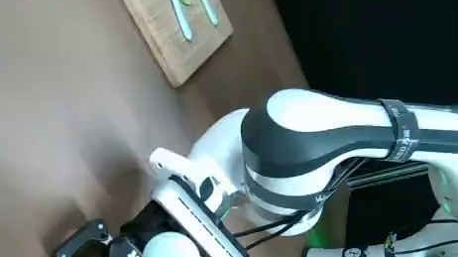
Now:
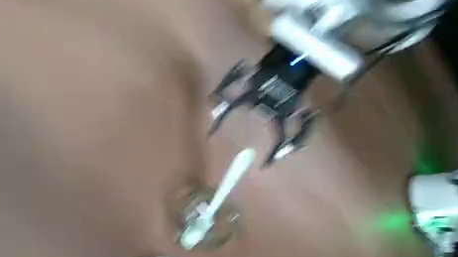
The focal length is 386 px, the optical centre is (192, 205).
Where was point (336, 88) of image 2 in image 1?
hidden
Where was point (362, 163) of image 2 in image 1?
hidden
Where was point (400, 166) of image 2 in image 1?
[295, 238]
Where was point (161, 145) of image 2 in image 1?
[19, 221]
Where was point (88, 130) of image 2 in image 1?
out of view
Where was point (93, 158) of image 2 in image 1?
out of view
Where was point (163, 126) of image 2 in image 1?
[25, 193]
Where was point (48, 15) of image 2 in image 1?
out of view
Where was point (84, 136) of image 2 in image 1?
out of view
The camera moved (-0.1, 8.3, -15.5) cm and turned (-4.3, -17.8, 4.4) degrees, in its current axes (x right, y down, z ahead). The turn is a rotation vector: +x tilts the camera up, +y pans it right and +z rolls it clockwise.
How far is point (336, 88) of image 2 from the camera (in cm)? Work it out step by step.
Match in image 1: hidden, so can't triangulate
Estimated depth ≈ 87.9 cm
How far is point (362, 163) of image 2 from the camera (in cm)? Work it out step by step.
Match in image 1: hidden, so can't triangulate
Estimated depth ≈ 86.9 cm
